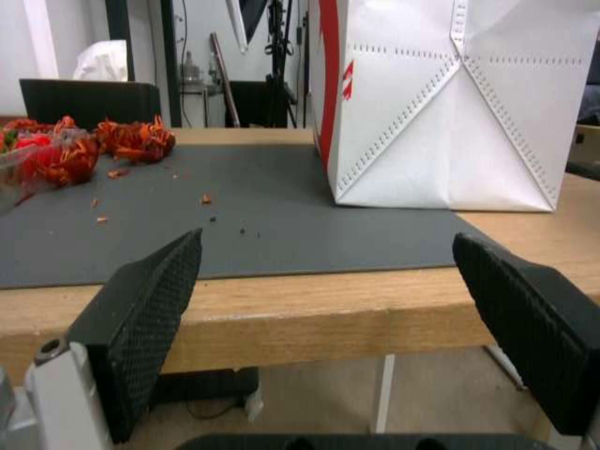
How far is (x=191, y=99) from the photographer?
5.774ft

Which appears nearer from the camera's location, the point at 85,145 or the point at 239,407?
the point at 85,145

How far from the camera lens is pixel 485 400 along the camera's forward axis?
1.16m

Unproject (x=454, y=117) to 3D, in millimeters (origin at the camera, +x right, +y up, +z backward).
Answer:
(117, 64, -233)

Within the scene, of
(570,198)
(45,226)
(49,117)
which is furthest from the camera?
(49,117)

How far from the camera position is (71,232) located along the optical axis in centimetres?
20.6

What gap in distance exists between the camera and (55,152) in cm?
28.9

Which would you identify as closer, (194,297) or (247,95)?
(194,297)

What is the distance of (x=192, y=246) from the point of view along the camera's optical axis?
11.2 centimetres

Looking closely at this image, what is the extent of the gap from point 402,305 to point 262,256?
8.0cm

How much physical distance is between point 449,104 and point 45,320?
0.871 feet

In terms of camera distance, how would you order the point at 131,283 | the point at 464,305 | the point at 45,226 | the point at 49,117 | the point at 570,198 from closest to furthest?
1. the point at 131,283
2. the point at 464,305
3. the point at 45,226
4. the point at 570,198
5. the point at 49,117

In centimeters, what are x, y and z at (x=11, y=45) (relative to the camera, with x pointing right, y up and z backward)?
(-60.9, 28.5, -62.1)

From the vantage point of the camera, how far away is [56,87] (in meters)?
0.58

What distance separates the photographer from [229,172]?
1.155 ft

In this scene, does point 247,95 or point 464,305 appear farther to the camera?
point 247,95

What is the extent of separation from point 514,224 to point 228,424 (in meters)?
1.03

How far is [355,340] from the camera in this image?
13.4 centimetres

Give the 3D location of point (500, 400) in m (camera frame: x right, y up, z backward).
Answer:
(0.766, -0.504, -1.166)

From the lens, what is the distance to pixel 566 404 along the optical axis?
0.07m

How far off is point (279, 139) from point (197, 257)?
0.51 m

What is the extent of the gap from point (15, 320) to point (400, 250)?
7.51 inches

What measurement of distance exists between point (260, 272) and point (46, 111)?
2.238 ft
